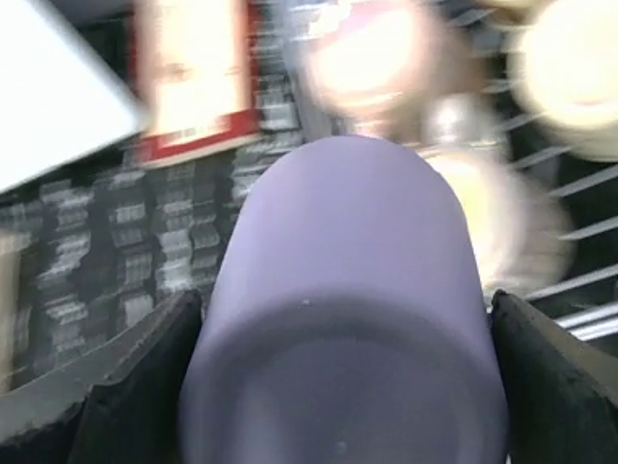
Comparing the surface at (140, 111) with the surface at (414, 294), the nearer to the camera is the surface at (414, 294).
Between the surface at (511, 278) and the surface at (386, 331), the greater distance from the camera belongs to the surface at (511, 278).
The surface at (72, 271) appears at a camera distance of 71 cm.
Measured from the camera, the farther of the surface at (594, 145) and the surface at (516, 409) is the surface at (594, 145).
